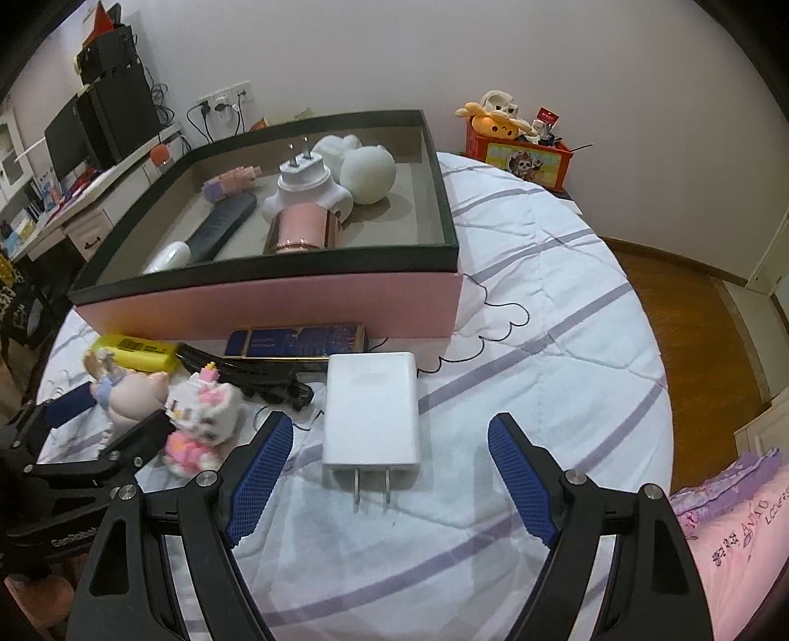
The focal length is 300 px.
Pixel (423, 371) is 0.0 cm above the table.
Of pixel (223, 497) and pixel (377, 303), pixel (377, 303) is lower.
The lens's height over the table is 13.4 cm.
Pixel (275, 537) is 0.0 cm above the table.
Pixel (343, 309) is 2.2 cm above the table.
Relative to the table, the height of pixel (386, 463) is 1.7 cm.
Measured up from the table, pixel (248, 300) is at 3.2 cm.
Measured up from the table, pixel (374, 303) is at 2.5 cm.
